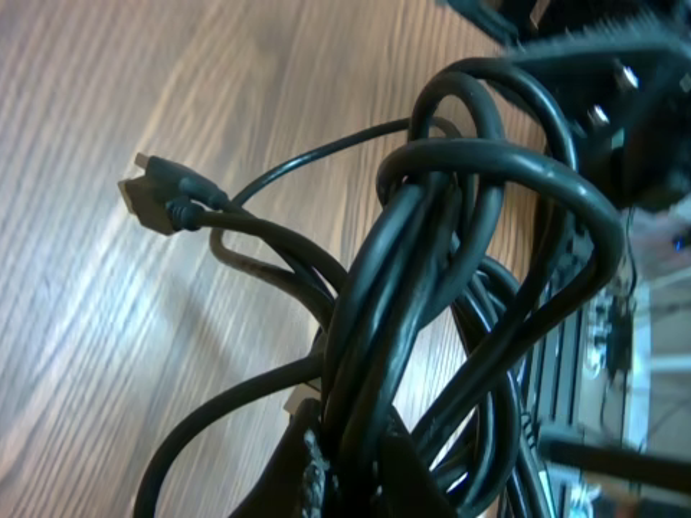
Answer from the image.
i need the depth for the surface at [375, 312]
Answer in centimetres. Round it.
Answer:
about 9 centimetres
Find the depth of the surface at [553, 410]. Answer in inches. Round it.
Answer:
about 16 inches
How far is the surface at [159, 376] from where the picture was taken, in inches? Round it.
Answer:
about 13 inches
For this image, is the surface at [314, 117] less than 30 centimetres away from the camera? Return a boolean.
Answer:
false
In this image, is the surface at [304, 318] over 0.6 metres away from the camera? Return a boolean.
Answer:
false
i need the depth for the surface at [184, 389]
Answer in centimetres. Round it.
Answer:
about 33 centimetres
